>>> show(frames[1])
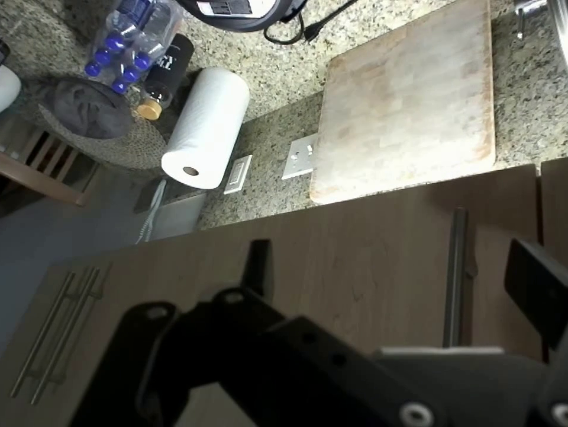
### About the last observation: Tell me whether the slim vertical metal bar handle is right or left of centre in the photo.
left

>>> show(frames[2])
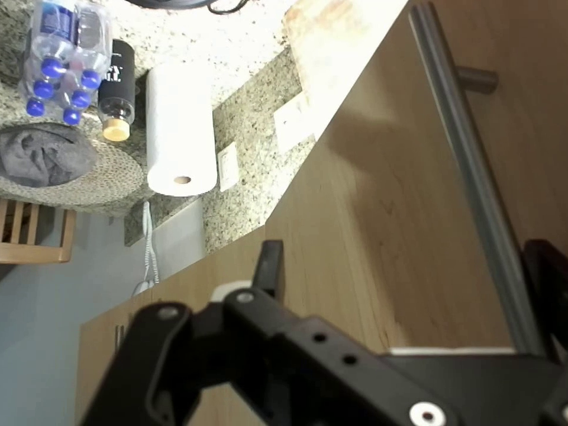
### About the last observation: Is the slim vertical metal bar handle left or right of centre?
right

